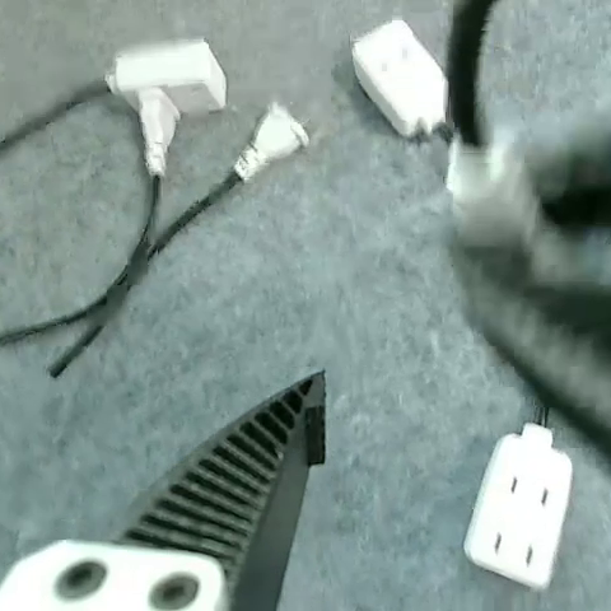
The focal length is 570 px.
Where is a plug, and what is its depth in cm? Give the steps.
Location: (522, 502)
Endpoints: (503, 575), (545, 428)
Apparent size = √((545 - 503)² + (575 - 428)²) = 153 px
Physical size ≈ 5.7 cm
Distance = focal length · physical size / apparent size = 570 · 5.7 / 153 = 21.2 cm
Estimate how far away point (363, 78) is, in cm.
28.4
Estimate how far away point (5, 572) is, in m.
0.251
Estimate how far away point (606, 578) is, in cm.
22.1
